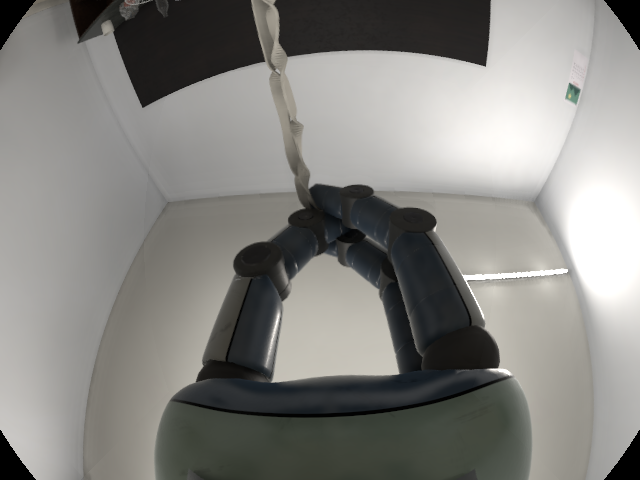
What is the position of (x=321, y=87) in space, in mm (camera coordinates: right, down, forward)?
(9, -940, 1161)

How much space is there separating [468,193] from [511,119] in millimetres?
770

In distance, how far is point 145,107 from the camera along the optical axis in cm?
122.0

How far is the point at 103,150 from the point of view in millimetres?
1197

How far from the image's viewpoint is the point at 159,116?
130.7 cm

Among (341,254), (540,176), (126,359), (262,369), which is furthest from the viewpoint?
(540,176)

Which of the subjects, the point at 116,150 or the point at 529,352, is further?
the point at 116,150

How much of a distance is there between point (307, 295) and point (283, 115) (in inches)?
50.41

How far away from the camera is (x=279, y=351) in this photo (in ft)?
3.621

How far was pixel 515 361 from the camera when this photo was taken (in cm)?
81.3

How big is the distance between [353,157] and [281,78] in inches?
63.81

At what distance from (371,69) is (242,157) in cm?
116.3

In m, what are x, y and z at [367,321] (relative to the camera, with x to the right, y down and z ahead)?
(0.260, 0.446, 1.154)

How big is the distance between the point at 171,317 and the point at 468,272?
6.708 feet

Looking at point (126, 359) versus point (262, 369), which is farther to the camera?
point (126, 359)

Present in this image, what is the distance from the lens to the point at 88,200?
1125mm

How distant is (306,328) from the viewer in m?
1.172

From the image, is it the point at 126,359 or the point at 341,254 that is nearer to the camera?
the point at 341,254

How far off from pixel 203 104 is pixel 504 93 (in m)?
2.102

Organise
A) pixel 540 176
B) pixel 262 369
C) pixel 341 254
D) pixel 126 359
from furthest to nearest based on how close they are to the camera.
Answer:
1. pixel 540 176
2. pixel 126 359
3. pixel 341 254
4. pixel 262 369

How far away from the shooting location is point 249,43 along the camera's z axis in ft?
3.014

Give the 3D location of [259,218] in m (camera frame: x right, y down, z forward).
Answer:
(-0.486, -0.173, 1.749)

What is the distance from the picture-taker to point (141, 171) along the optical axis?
67.16 inches
